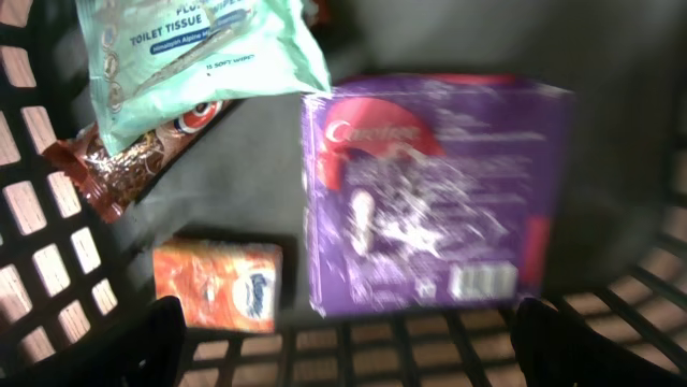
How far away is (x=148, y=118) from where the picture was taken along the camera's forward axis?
16.3 centimetres

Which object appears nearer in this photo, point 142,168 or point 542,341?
point 542,341

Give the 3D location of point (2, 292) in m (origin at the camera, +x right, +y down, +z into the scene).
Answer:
(-0.158, 0.045, 0.159)

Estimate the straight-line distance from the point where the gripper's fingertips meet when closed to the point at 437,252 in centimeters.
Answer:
9.1

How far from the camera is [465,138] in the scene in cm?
15.9

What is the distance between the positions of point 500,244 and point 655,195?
0.421 feet

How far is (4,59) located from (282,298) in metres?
0.197

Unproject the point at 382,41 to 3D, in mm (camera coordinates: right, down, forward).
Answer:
(21, -87, 198)

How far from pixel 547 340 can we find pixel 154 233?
0.753 feet

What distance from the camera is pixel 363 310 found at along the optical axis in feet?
0.602

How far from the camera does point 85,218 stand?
20.5cm

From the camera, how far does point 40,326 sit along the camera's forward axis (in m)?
0.174

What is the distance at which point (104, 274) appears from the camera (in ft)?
0.704

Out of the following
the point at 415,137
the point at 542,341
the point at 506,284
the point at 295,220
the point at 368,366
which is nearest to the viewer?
the point at 542,341

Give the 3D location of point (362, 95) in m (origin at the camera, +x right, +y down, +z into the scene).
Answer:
(0.007, -0.043, 0.153)

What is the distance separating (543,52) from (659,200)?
0.396 feet

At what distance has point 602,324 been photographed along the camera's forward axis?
20.7cm

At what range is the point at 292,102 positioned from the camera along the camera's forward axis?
0.207 metres

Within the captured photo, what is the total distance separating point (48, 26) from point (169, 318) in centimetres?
19.0

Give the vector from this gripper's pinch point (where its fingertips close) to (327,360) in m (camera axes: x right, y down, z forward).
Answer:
(-0.010, 0.066, 0.114)

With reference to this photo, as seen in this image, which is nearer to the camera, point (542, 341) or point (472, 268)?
point (542, 341)

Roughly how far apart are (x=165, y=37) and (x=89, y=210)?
0.123 m

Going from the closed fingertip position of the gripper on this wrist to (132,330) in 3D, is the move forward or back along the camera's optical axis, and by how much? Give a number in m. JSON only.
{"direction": "back", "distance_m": 0.020}

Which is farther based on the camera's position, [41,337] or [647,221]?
[647,221]

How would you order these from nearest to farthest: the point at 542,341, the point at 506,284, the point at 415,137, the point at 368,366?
the point at 542,341 → the point at 415,137 → the point at 506,284 → the point at 368,366

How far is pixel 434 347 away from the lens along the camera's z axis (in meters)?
0.208

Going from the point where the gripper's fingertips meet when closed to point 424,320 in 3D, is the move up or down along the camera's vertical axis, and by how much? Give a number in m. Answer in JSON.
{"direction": "down", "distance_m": 0.049}
